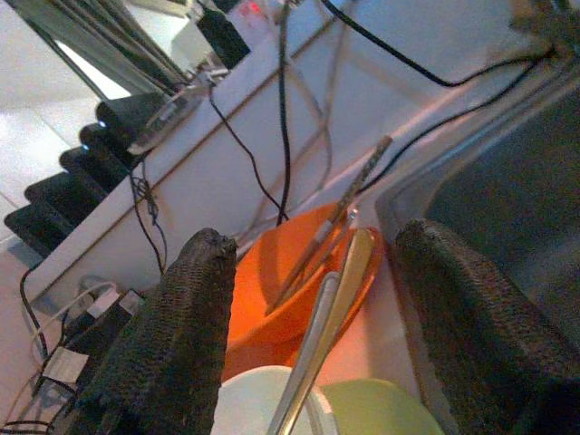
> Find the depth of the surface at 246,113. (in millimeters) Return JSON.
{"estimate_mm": 475}
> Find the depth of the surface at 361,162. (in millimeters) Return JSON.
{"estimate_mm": 492}
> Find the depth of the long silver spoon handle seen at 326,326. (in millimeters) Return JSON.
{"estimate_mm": 127}
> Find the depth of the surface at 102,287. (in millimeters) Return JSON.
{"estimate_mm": 637}
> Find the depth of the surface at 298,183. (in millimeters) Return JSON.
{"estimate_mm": 511}
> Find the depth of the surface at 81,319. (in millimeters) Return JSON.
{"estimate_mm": 572}
